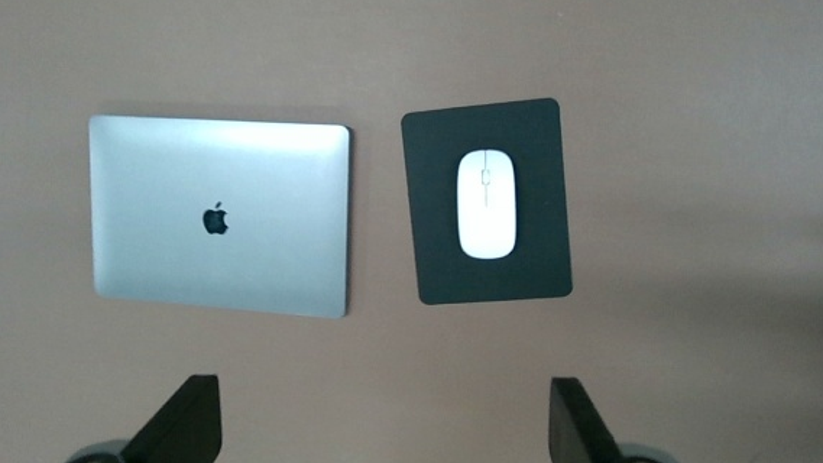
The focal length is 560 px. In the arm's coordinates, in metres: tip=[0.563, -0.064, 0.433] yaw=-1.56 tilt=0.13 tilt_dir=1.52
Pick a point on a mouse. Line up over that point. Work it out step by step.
Mouse: at (488, 216)
Going straight down, the gripper lands at: (461, 222)
Gap right in the image ≈ 0.027 m
Gap up in the image ≈ 0.007 m
Image right, in the arm's axes = (cos(yaw), sin(yaw)) = (cos(-1.56), sin(-1.56)) = (0.011, -1.000)
Image up, in the arm's axes = (-sin(yaw), cos(yaw)) = (1.000, 0.011)
Move = gap right × image right + gap up × image up = 0.027 × (0.011, -1.000) + 0.007 × (1.000, 0.011) = (0.007, -0.027) m
Goal = tip + move = (0.563, -0.064) + (0.007, -0.027) = (0.570, -0.091) m
Length of the move = √(0.007² + (-0.027)²) = 0.028 m
Lined up already (within 0.02 m)? 0.028 ≥ 0.02, so no
